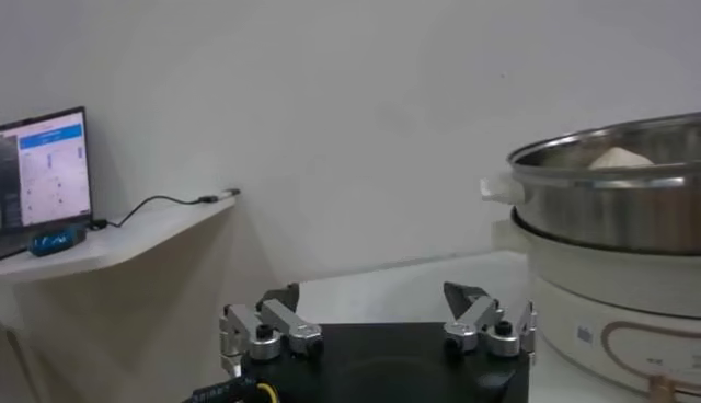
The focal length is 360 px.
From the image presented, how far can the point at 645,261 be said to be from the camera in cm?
28.6

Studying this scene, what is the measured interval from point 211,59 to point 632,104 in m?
0.777

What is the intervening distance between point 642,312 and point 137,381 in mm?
1085

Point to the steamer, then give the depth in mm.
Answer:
(613, 186), 292 mm

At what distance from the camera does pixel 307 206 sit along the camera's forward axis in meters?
0.756

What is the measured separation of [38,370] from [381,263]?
988 millimetres

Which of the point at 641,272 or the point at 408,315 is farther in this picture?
the point at 408,315

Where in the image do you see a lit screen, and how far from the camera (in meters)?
[44,170], 0.774 meters

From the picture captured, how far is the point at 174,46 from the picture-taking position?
0.718 metres

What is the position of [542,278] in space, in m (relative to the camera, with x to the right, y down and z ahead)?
(0.209, 0.077, 0.391)

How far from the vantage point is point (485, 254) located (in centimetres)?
71.5

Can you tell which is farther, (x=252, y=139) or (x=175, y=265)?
(x=175, y=265)

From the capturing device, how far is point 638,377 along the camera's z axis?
0.316 meters

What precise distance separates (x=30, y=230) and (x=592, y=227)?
0.998m

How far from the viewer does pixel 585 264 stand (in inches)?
12.94

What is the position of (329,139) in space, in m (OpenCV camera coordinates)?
(-0.043, -0.134, 0.716)

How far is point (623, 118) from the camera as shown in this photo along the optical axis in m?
0.626

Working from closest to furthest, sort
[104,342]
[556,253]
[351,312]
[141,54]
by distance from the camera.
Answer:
1. [556,253]
2. [351,312]
3. [141,54]
4. [104,342]

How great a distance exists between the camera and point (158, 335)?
34.98 inches
